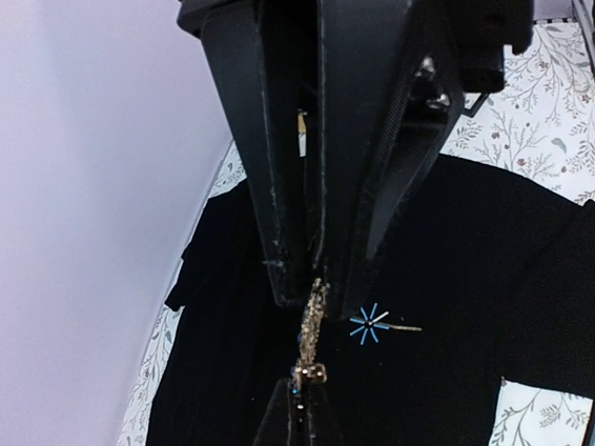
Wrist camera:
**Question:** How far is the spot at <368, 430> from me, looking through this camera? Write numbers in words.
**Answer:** thirty-five centimetres

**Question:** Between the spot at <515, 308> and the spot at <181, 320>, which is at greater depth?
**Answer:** the spot at <181, 320>

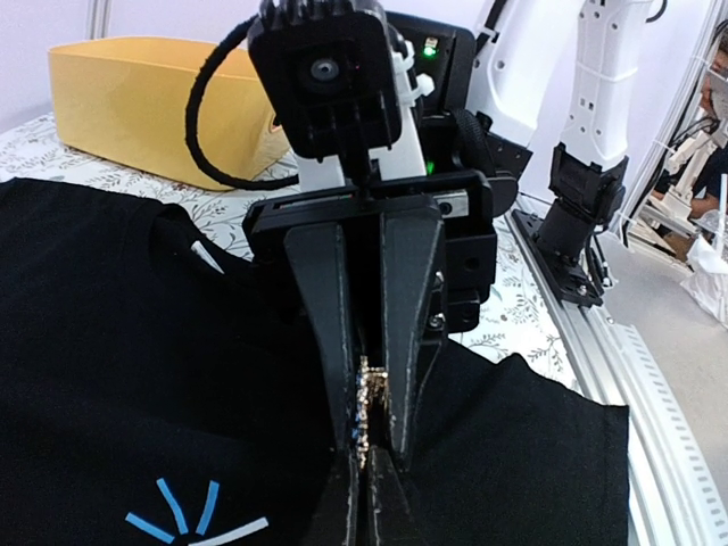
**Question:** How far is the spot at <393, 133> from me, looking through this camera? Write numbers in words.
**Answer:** eleven centimetres

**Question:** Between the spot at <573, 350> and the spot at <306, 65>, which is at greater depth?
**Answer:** the spot at <573, 350>

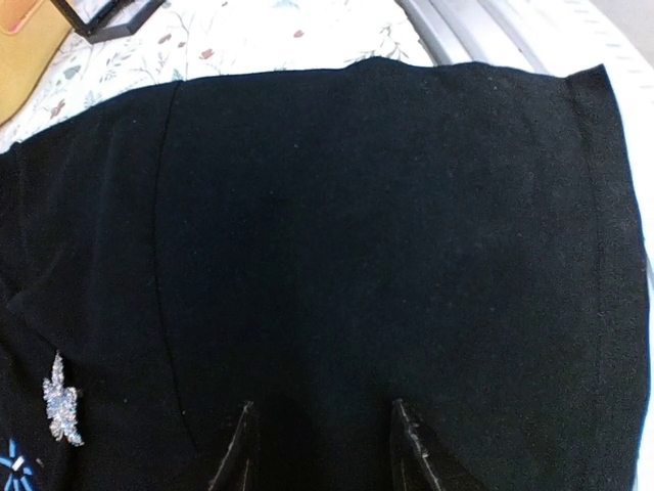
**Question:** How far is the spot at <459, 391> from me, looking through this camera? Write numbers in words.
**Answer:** nine centimetres

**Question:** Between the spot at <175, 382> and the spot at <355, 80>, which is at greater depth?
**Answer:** the spot at <355, 80>

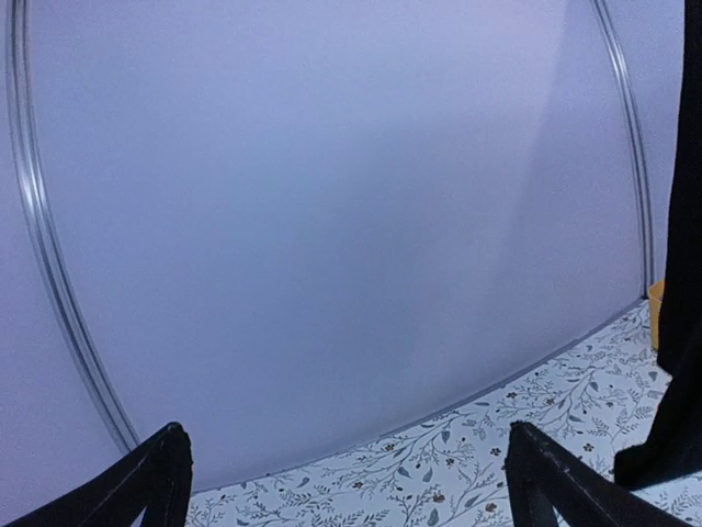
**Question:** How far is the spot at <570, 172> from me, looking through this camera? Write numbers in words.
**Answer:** sixty-five centimetres

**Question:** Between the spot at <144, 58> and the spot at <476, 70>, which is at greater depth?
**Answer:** the spot at <476, 70>

